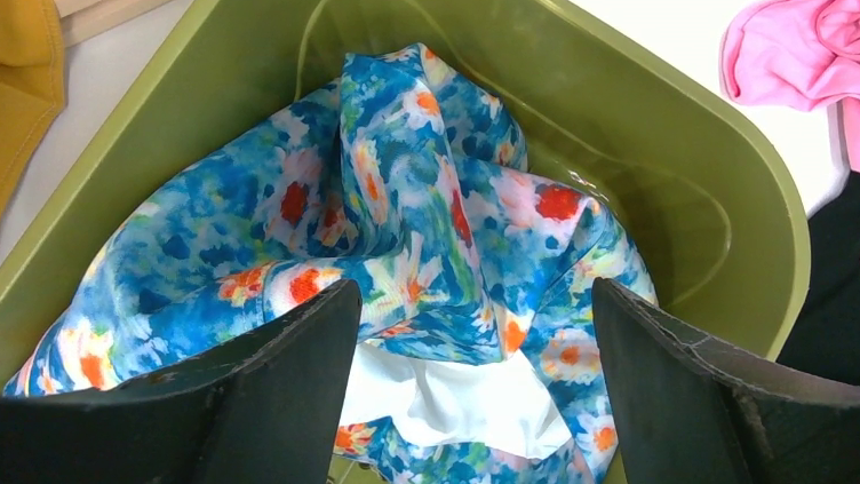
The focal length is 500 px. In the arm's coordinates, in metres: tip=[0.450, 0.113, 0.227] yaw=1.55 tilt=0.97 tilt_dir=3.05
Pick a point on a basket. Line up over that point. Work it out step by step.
Basket: pixel (683, 81)
Where the gripper would land: (462, 283)
Offset right in the picture ≈ 0.090 m
Offset up in the picture ≈ 0.083 m
Picture right, in the arm's axes = (cos(yaw), sin(yaw)) = (cos(1.55), sin(1.55)) = (0.021, 1.000)
Picture up, in the arm's axes = (-sin(yaw), cos(yaw)) = (-1.000, 0.021)
Move = offset right · picture right + offset up · picture up = 0.090 · (0.021, 1.000) + 0.083 · (-1.000, 0.021) = (-0.081, 0.092) m
Goal = tip + move = (0.450, 0.113) + (-0.081, 0.092) = (0.369, 0.205) m
Distance to move = √((-0.081)² + 0.092²) = 0.123 m
Already lined up (within 0.02 m)? 0.123 ≥ 0.02, so no
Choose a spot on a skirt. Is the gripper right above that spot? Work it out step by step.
Skirt: pixel (397, 219)
Where the gripper would land: (462, 283)
Offset right in the picture ≈ -0.026 m
Offset up in the picture ≈ 0.024 m
Picture right, in the arm's axes = (cos(yaw), sin(yaw)) = (cos(1.55), sin(1.55)) = (0.021, 1.000)
Picture up, in the arm's axes = (-sin(yaw), cos(yaw)) = (-1.000, 0.021)
Move = offset right · picture right + offset up · picture up = -0.026 · (0.021, 1.000) + 0.024 · (-1.000, 0.021) = (-0.025, -0.025) m
Goal = tip + move = (0.450, 0.113) + (-0.025, -0.025) = (0.425, 0.088) m
Distance to move = √((-0.025)² + (-0.025)²) = 0.035 m
Lined up (within 0.02 m)? 0.035 ≥ 0.02, so no
